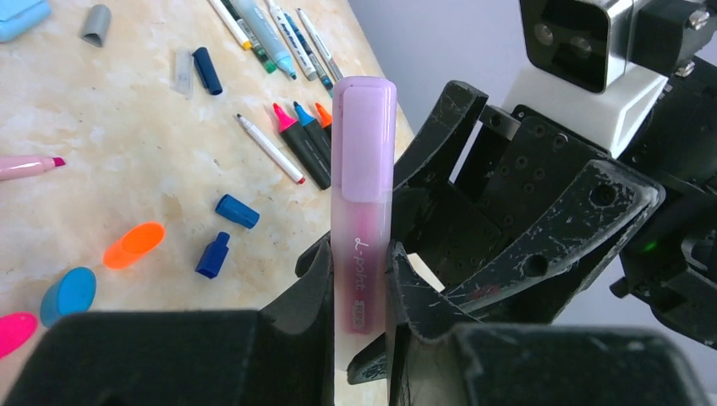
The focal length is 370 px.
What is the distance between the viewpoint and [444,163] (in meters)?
0.18

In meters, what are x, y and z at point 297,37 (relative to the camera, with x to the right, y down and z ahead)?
(-0.081, -0.199, 0.438)

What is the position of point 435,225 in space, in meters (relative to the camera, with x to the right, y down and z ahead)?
(0.038, 0.012, 0.196)

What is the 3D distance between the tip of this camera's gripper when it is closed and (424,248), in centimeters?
6.4

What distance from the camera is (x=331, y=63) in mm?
481

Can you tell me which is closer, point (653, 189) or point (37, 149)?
point (653, 189)

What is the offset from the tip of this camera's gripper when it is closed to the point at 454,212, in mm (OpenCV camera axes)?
(46, -14, 38)

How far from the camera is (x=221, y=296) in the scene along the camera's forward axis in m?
0.26

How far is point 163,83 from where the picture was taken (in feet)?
0.94

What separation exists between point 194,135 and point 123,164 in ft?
0.20

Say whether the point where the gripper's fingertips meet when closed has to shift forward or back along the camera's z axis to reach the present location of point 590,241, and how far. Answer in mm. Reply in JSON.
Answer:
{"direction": "back", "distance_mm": 26}

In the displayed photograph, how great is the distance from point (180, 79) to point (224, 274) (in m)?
0.17

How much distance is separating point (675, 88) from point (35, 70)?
35.5 cm

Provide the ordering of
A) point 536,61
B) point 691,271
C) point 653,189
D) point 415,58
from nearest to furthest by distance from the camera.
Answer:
1. point 653,189
2. point 536,61
3. point 691,271
4. point 415,58

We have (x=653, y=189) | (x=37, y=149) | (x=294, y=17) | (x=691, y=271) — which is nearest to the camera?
(x=653, y=189)

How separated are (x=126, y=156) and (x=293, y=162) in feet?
0.50

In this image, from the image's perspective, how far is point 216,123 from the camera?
31.4 centimetres

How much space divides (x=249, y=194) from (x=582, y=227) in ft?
0.84

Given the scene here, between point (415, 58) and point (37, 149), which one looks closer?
point (37, 149)

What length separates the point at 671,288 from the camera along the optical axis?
191 millimetres

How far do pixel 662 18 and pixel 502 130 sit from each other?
0.222 ft

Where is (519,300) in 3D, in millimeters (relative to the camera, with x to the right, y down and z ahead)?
(65, 41, 152)

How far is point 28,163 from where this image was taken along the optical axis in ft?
0.65

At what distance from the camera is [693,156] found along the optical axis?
0.17 metres

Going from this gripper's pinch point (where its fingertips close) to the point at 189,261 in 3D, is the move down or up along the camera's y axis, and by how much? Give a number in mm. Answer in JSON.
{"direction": "down", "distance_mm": 22}

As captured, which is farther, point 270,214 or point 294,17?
point 294,17

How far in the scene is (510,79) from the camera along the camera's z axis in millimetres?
567
